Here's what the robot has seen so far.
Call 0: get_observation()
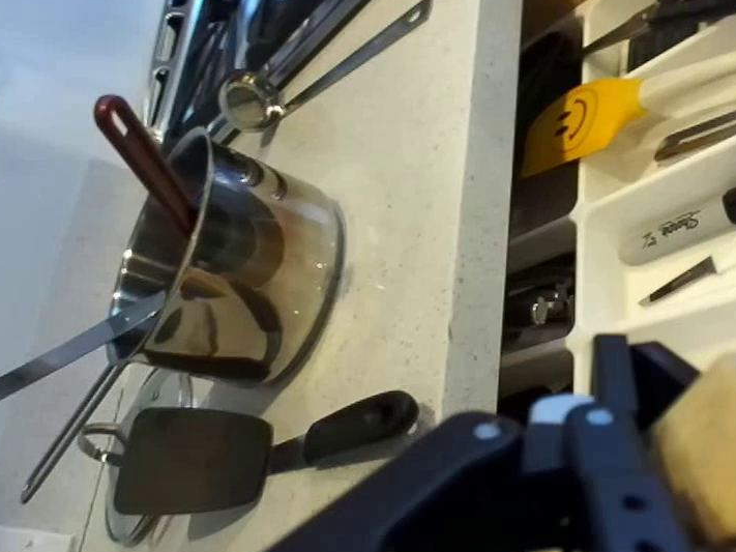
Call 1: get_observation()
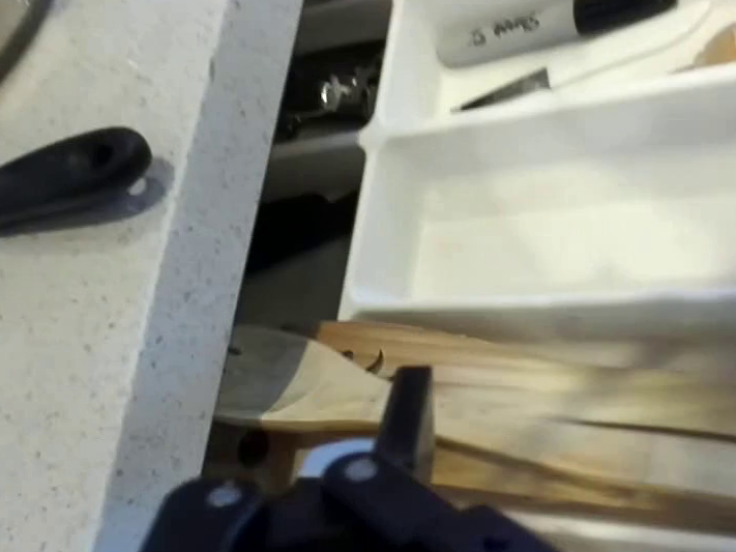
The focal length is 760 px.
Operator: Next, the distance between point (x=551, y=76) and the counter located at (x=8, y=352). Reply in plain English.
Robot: The actual distance between point (x=551, y=76) and the counter located at (x=8, y=352) is close to 11.3 inches.
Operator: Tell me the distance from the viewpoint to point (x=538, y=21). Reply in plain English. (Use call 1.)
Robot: The camera is separated from point (x=538, y=21) by 16.1 inches.
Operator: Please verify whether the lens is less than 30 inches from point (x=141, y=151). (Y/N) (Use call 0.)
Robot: Y
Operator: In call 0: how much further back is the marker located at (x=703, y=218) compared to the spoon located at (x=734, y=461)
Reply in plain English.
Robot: The front-to-back separation from the spoon located at (x=734, y=461) back to the marker located at (x=703, y=218) is 13.9 inches.
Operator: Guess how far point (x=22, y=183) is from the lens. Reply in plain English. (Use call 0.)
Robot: From where the picture was taken, point (x=22, y=183) is about 38.1 inches away.
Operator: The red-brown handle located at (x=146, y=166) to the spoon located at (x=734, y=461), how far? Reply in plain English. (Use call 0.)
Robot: Between the red-brown handle located at (x=146, y=166) and the spoon located at (x=734, y=461), the distance is 15.1 inches.
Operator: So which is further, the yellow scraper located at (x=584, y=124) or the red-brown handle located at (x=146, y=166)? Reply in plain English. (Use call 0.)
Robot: For the yellow scraper located at (x=584, y=124) versus the red-brown handle located at (x=146, y=166), the deeper object is the yellow scraper.
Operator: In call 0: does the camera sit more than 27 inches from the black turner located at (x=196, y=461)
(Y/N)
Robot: N
